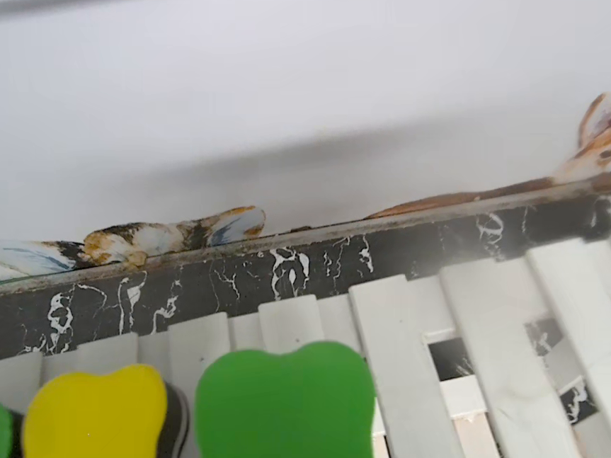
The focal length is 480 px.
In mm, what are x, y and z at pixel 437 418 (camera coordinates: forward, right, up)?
(133, 38, -52)

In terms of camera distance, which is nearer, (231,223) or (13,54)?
(13,54)

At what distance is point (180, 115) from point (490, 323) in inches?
12.34

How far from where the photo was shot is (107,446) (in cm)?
11.8

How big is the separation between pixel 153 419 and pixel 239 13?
282mm

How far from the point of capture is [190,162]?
1.421ft

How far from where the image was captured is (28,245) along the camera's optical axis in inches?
19.18

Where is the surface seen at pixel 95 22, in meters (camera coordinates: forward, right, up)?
(0.328, -0.137, 0.125)

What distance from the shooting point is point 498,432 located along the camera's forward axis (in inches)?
5.12

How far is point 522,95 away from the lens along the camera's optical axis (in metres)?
0.43

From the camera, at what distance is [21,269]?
1.695 ft

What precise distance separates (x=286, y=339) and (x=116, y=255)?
1.383ft

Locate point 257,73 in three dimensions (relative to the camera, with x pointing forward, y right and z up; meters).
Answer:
(0.374, -0.036, 0.108)

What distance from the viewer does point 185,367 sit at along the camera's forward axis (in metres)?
0.15

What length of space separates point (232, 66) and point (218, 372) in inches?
11.39

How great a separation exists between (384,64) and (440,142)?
108 millimetres

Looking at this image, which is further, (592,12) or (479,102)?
(479,102)

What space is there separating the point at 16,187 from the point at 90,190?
0.196 ft

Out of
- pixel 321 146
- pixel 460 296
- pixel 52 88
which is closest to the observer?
pixel 460 296

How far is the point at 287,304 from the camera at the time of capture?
157 millimetres

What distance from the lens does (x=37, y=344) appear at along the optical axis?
464mm

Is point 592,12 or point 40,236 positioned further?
point 40,236

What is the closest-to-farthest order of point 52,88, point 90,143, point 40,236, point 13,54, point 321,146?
point 13,54, point 52,88, point 90,143, point 321,146, point 40,236
